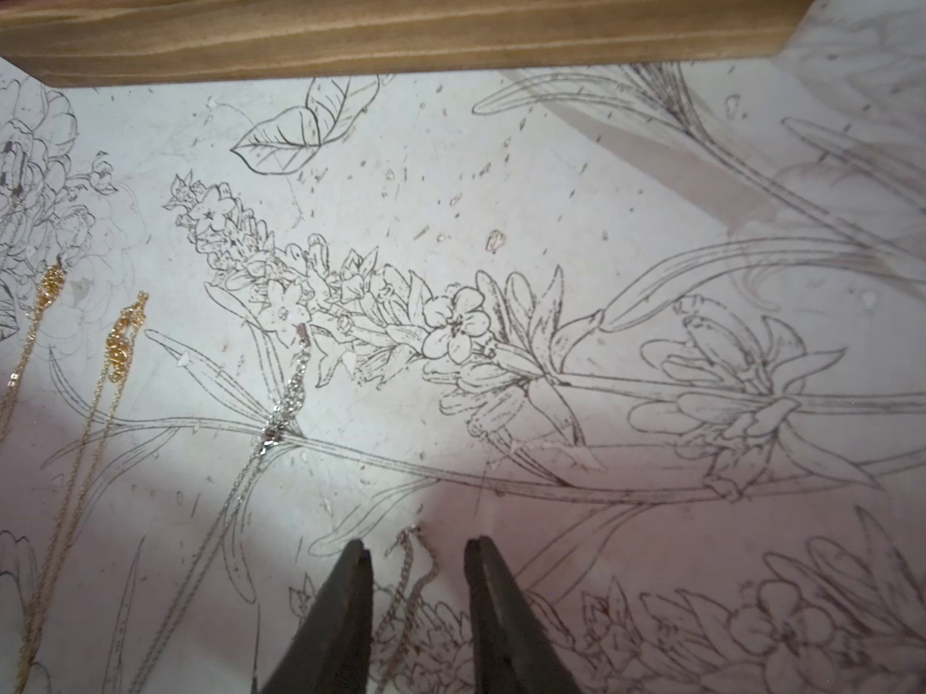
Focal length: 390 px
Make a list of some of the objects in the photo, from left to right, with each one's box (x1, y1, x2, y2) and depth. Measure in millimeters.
- gold chain necklace: [15, 291, 149, 694], 159 mm
- gold chain necklace: [374, 525, 440, 694], 111 mm

